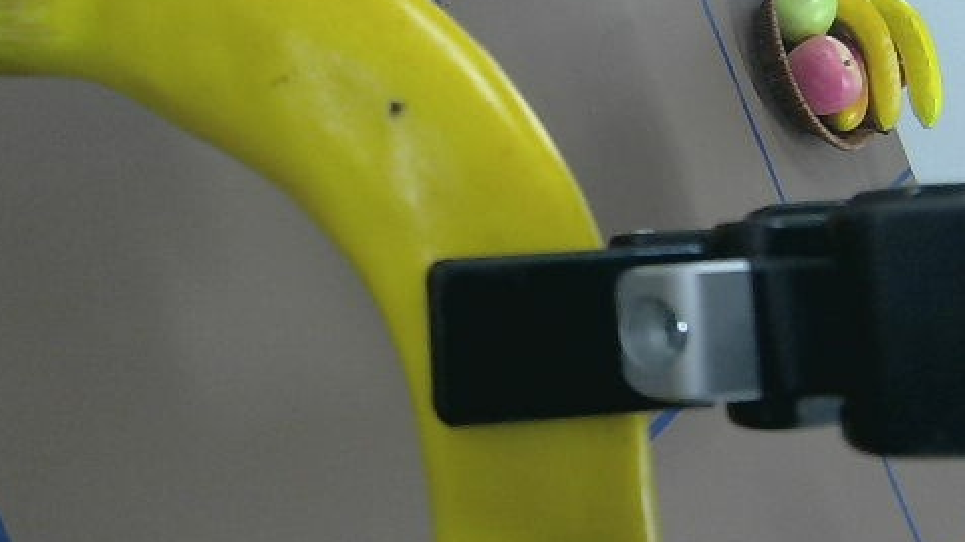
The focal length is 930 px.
Question: Which arrow key, left or right, moves a cursor on this image from the banana near (264, 39) toward the red apple near (824, 67)?
Answer: Right.

Question: If the image were rotated 180 degrees in its own plane, which side of the red apple near (824, 67) would the banana near (264, 39) be on, left or right?
Answer: Right.

Question: Would the red apple near (824, 67) need a longer hook than the banana near (264, 39) to pull it in to the camera?
Answer: Yes.

